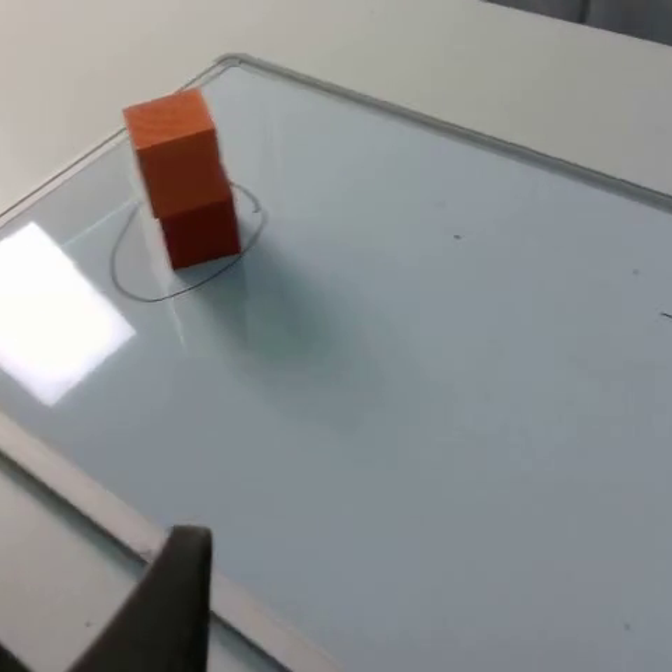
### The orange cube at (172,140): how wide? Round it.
~2 inches

